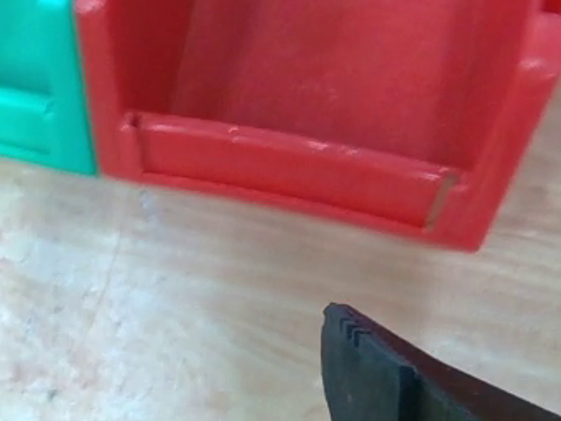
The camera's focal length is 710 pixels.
Input: Say the depth of the point at <308, 178>. Answer in m.
Output: 0.215
Input: Say the depth of the point at <114, 143>. Answer in m.
Output: 0.216
Input: Say the depth of the point at <17, 69>. Answer in m.
Output: 0.266
